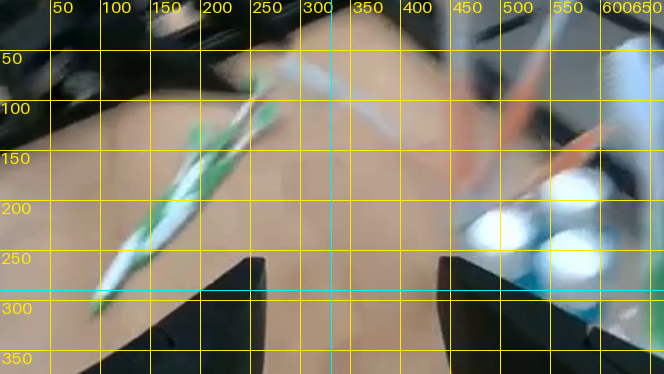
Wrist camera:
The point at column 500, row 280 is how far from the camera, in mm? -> 93
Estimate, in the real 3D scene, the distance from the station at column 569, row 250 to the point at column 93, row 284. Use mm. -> 321
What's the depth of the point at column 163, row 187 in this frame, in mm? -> 448
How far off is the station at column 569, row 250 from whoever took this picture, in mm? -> 206
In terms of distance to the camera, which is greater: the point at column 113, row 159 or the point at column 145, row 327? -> point at column 113, row 159
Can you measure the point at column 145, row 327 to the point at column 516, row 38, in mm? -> 1825
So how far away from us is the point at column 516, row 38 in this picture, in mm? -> 1903
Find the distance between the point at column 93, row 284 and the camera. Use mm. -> 387
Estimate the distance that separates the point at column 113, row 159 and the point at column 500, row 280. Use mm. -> 463
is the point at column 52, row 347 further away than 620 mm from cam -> no
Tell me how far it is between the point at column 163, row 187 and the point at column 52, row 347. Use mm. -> 151
